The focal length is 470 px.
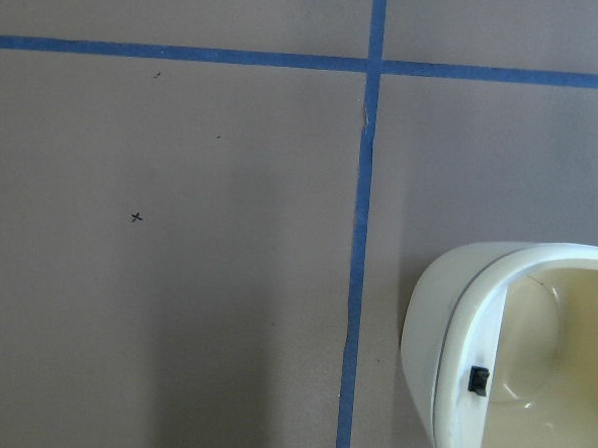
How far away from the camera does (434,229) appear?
0.343 m

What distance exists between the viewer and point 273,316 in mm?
348

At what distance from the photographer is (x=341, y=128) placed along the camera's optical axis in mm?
345

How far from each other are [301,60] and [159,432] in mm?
296

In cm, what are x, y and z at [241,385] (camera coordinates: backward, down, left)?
(-34.9, 12.0, 4.3)

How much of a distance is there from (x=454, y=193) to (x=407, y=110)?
7.0cm

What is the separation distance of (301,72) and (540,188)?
0.643ft

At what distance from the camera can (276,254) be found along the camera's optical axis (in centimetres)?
34.7

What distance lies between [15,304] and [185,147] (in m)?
0.175

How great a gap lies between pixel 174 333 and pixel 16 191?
16.0 cm

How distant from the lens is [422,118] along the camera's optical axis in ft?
1.125

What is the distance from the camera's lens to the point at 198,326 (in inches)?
13.77

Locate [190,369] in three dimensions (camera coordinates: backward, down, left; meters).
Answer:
(-0.350, 0.108, 0.081)

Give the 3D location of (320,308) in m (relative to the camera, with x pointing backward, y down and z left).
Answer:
(-0.346, 0.063, -0.016)

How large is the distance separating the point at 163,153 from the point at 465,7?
248 millimetres

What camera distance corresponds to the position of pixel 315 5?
1.133 feet

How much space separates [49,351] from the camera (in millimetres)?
354

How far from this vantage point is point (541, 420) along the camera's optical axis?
331 millimetres
